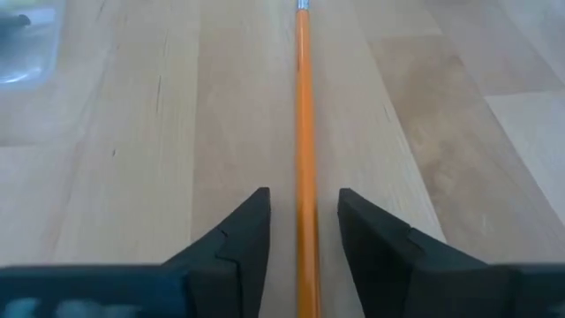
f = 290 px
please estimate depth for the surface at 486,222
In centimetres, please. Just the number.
9.2
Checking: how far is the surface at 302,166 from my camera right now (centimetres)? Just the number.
9.7
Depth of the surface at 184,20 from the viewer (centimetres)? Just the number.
12.8
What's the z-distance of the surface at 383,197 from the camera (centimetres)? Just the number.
9.4
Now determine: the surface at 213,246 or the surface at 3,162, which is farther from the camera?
surface at 3,162
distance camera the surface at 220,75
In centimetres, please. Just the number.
11.5
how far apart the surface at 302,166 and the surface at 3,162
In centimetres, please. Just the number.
10.1
